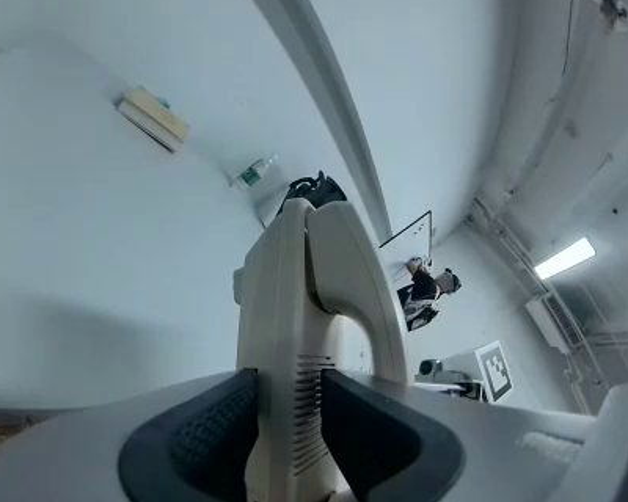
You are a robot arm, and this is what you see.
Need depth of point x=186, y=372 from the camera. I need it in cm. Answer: Approximately 26.7 cm
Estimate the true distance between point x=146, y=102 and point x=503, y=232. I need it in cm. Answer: Approximately 454.6 cm
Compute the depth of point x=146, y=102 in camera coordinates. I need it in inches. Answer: Approximately 21.2 in
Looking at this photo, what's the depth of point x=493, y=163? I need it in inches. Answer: Approximately 106.1 in
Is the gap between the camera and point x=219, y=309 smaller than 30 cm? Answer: No
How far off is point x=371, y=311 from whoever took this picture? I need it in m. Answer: Approximately 0.117 m
